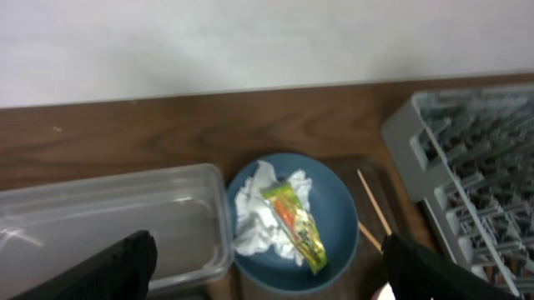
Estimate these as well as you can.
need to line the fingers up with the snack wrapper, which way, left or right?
The answer is right.
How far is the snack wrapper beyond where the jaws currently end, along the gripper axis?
The snack wrapper is 25.2 cm ahead.
